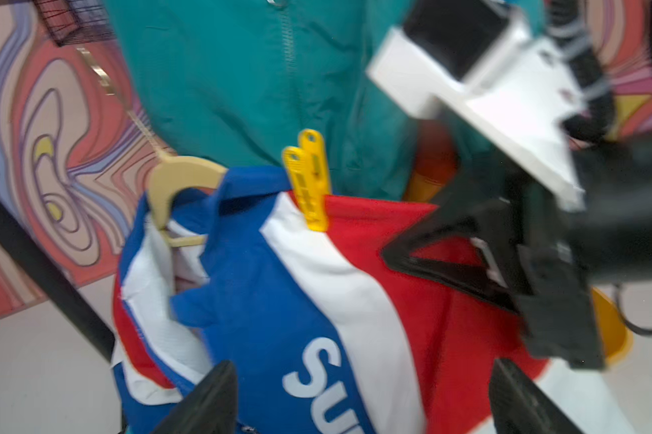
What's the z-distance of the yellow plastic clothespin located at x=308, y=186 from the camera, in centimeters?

19.3 centimeters.

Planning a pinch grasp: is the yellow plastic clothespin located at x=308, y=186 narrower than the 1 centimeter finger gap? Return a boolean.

False

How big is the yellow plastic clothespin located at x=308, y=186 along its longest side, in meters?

0.058 meters.

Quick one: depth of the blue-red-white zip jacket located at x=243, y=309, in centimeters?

22.0 centimeters.

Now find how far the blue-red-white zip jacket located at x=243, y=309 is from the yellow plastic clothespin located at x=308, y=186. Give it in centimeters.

9.3 centimeters.

